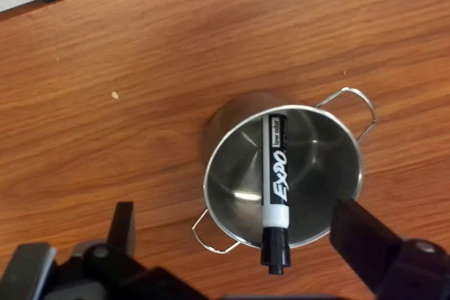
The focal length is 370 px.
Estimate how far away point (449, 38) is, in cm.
24.9
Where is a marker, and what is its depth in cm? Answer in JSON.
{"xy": [274, 253], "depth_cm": 20.1}
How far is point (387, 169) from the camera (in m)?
0.28
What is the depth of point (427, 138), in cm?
27.4
